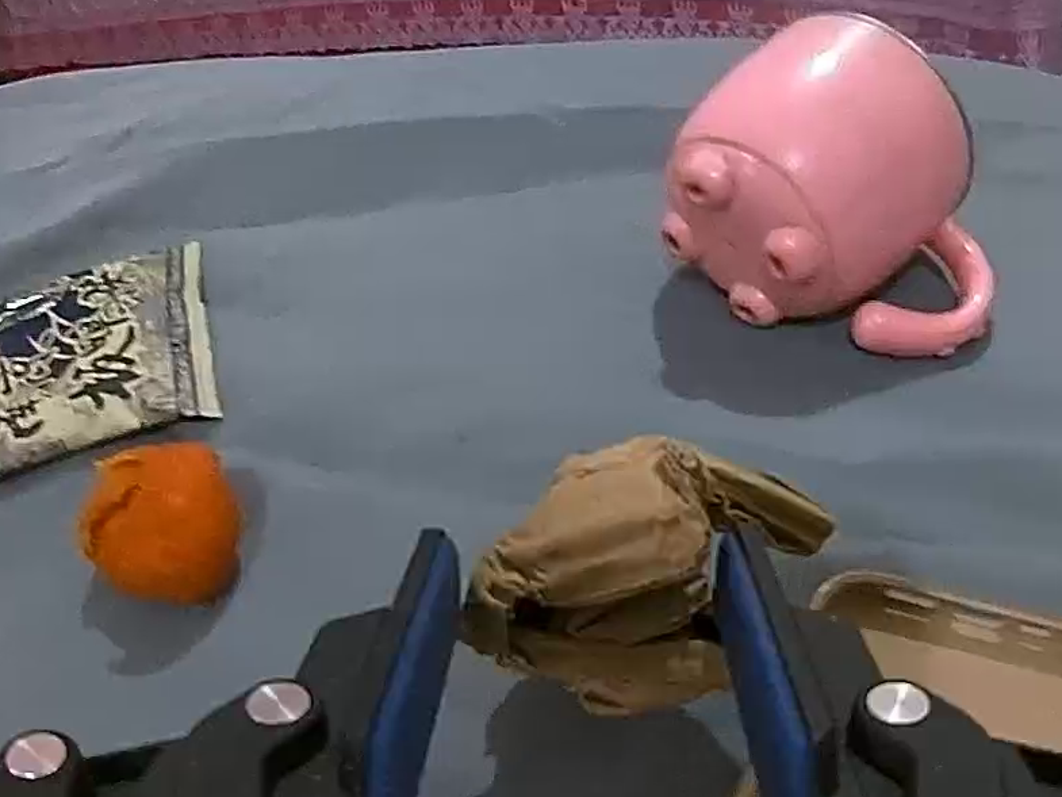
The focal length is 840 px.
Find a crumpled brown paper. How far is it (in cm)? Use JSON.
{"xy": [629, 579], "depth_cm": 11.6}
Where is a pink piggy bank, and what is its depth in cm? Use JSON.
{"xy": [819, 173], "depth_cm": 20.4}
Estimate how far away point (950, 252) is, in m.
0.234
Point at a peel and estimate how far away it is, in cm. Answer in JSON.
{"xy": [163, 525], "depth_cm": 17.0}
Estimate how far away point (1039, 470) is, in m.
0.186
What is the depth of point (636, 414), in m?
0.213
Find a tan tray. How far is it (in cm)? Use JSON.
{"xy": [974, 661], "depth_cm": 15.0}
